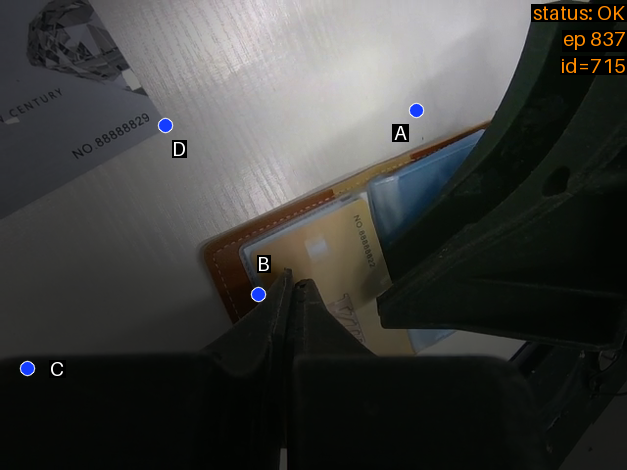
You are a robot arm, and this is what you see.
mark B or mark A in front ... mark B
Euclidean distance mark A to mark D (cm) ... 11.2
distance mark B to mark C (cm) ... 11.5
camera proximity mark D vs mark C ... mark C
